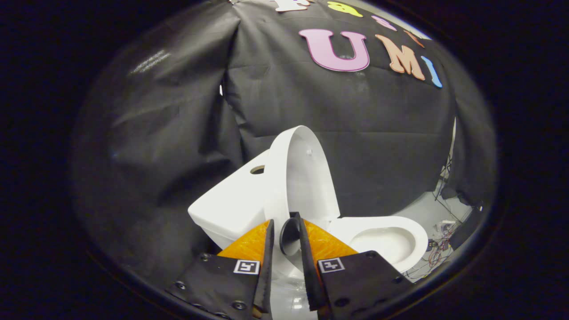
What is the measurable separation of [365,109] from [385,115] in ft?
0.365

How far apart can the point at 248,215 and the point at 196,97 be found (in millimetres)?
414

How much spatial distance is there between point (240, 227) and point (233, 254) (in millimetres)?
68

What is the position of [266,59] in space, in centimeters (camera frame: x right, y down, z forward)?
(-9.6, -52.8, 46.0)

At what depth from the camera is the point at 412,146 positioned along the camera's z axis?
56.7cm

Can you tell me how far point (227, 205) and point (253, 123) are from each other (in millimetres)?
479

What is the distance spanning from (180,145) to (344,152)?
624 millimetres

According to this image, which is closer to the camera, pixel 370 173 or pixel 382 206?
pixel 370 173

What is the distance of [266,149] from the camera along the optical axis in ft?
2.038

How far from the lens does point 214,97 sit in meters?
0.415

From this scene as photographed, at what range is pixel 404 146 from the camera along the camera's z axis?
0.573 metres

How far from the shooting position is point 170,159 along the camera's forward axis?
247mm

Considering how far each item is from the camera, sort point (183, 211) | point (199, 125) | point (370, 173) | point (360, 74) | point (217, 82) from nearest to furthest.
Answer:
point (183, 211) → point (199, 125) → point (217, 82) → point (360, 74) → point (370, 173)

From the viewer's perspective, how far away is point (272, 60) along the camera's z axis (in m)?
0.465

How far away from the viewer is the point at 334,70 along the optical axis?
46.5cm

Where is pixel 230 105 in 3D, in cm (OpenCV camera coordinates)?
(-24.1, -28.9, 52.7)

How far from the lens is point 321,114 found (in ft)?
1.855

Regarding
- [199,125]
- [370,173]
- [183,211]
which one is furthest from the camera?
[370,173]

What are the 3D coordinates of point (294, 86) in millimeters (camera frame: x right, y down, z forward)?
(28, -377, 520)

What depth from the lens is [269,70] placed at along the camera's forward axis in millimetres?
487

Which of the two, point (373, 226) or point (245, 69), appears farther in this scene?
point (245, 69)

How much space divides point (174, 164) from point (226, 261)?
0.986 feet

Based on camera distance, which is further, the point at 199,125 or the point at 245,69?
the point at 245,69
